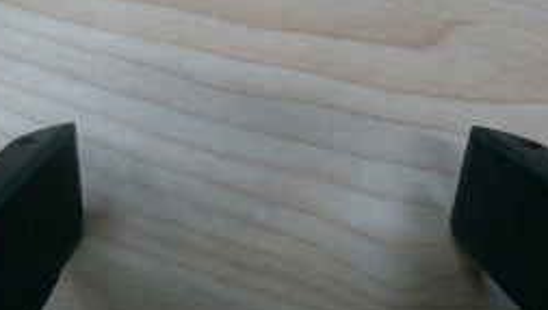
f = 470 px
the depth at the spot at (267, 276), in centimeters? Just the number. 9.8
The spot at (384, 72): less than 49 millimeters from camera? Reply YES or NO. NO
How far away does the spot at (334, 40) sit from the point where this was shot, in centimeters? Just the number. 12.5
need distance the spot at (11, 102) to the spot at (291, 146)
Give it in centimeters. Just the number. 6.9
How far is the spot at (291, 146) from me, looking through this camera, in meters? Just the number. 0.110
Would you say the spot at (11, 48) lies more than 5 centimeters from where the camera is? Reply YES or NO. YES
